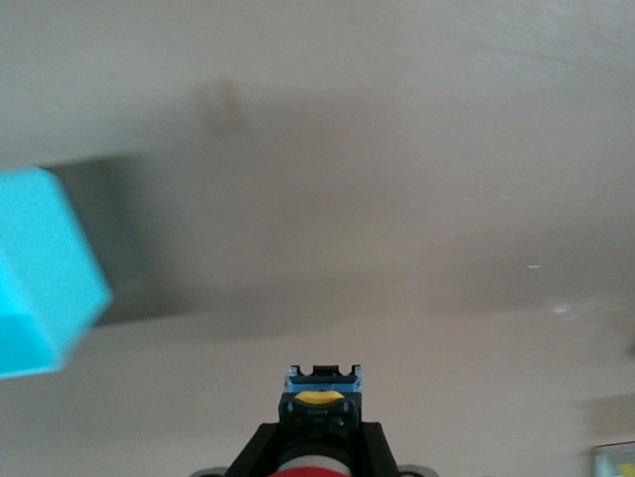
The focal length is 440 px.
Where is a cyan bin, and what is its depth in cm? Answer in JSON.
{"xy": [31, 269], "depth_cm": 22.8}
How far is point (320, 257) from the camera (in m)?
0.289
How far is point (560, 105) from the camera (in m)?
0.244
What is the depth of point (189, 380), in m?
0.336
